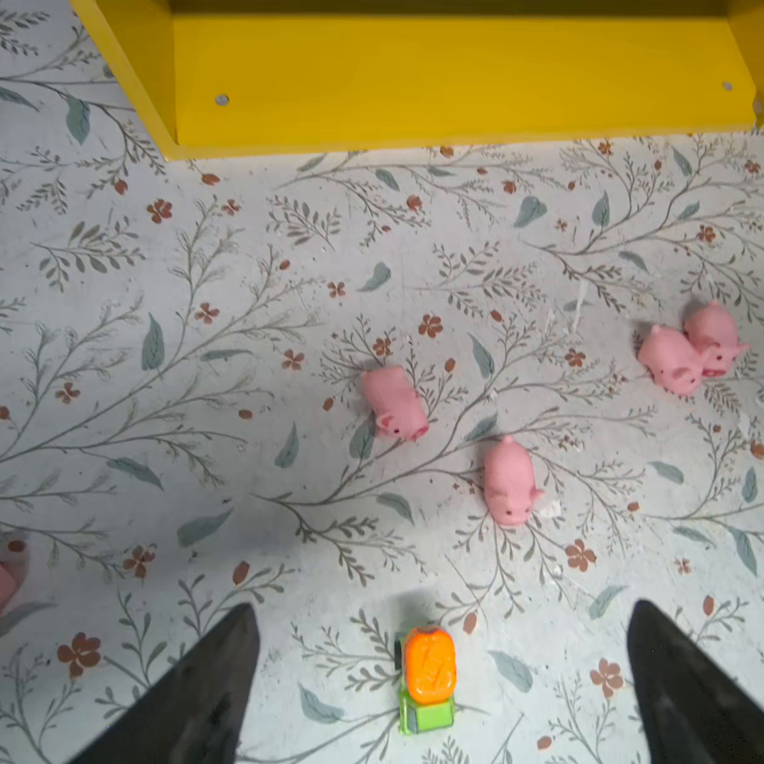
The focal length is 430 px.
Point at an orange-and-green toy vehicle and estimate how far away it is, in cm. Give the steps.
Location: (426, 648)
Edge pixels: (400, 681), (456, 678)
Apparent size = sqrt((456 - 400)^2 + (681 - 678)^2) = 56 px
Actual size ≈ 2.7 cm
Depth = focal length * actual size / apparent size = 430 * 2.7 / 56 = 20.7 cm
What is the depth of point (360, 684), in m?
0.23
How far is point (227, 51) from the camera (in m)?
0.32
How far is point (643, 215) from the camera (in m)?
0.35
